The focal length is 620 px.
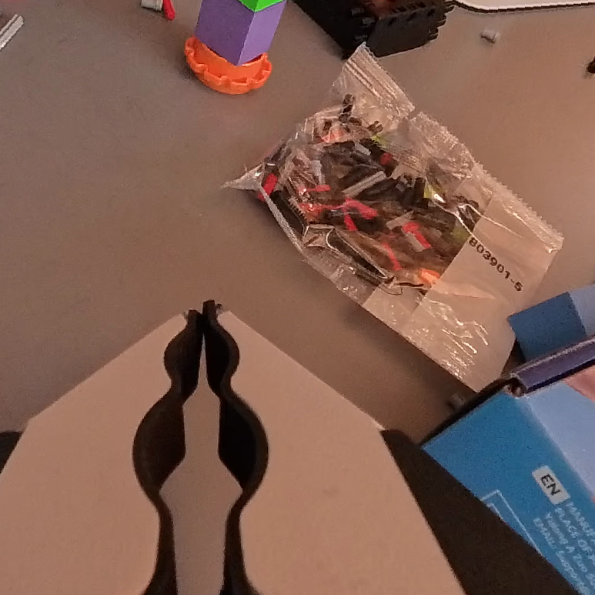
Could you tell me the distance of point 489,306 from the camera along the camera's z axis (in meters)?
0.257

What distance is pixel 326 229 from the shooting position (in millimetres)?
253

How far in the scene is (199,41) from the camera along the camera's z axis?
0.283 meters

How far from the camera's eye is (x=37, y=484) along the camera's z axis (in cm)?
7.7

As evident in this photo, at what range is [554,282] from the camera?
0.965 ft

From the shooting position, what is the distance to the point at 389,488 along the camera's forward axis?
0.085 metres

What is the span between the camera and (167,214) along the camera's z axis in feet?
0.770
